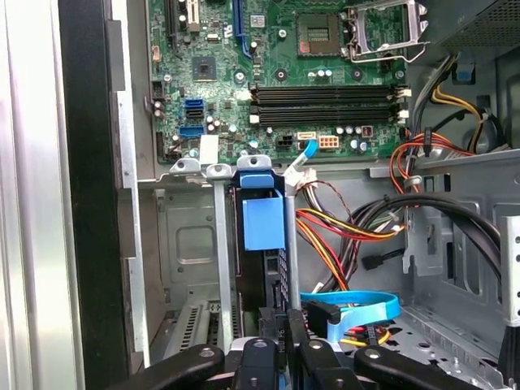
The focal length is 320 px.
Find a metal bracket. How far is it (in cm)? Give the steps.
Position in the image: (354, 15)
Edges: (350, 32), (424, 30)
Apparent size = √((424 - 350)² + (32 - 30)²) = 74 px
Physical size ≈ 6.7 cm
Distance = focal length · physical size / apparent size = 320 · 6.7 / 74 = 29.0 cm
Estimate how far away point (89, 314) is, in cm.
14.1
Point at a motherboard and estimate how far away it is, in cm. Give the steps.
Position in the image: (253, 73)
Edges: (151, 81), (404, 81)
Apparent size = 404 - 151 = 253 px
Physical size ≈ 24.2 cm
Distance = focal length · physical size / apparent size = 320 · 24.2 / 253 = 30.6 cm
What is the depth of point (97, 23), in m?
0.14
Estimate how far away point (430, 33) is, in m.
0.29
